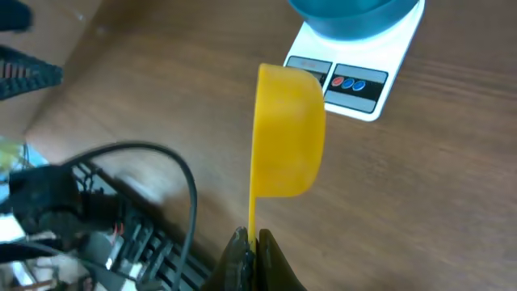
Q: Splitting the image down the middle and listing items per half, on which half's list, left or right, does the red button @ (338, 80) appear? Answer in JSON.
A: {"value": "right"}
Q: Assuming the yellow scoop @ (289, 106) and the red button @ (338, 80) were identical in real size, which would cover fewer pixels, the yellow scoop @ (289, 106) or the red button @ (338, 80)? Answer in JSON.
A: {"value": "the red button"}
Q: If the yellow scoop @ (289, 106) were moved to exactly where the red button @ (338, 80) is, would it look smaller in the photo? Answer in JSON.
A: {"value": "yes"}
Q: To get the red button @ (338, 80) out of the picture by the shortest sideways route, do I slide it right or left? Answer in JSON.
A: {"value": "right"}
